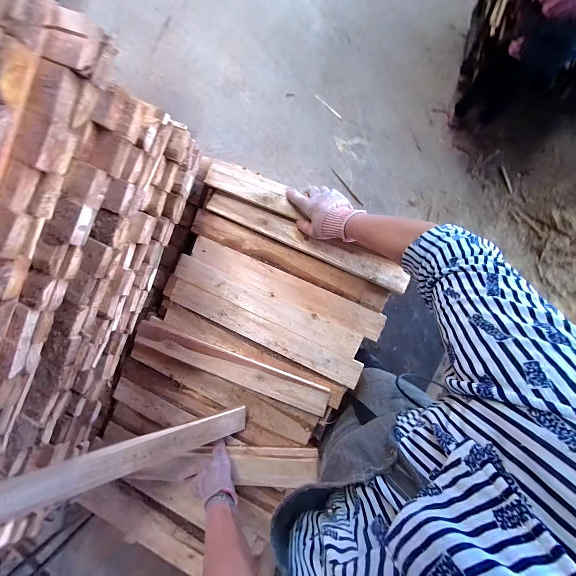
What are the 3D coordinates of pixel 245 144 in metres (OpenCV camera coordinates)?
(-0.381, -1.282, 2.183)

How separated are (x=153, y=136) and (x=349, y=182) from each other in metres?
1.943

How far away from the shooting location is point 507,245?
6.593 feet

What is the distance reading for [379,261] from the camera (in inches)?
21.23

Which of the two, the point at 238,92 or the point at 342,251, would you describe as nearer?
the point at 342,251

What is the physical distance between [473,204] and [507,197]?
235mm

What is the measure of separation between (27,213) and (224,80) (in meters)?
2.571

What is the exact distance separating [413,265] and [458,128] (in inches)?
97.34

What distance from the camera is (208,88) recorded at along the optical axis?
2.171 m

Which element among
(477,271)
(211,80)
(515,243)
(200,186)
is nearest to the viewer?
(477,271)

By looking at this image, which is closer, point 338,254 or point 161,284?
point 338,254

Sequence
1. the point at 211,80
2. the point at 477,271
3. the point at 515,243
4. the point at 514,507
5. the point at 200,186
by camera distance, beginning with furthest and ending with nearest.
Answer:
the point at 211,80
the point at 515,243
the point at 200,186
the point at 477,271
the point at 514,507

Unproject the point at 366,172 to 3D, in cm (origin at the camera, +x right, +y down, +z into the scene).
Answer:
(69.2, -101.7, 214.9)

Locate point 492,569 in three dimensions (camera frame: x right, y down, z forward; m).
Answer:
(0.096, 0.131, 0.114)

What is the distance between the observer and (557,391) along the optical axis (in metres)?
0.150

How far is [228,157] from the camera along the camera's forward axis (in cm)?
219.5

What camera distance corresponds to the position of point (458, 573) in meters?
0.116

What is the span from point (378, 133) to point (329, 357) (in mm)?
2202

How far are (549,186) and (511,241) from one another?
52.0cm

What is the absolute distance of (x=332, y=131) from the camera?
82.77 inches

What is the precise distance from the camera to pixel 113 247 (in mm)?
448

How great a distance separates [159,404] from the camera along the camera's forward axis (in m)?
0.630

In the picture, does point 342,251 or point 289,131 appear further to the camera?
point 289,131
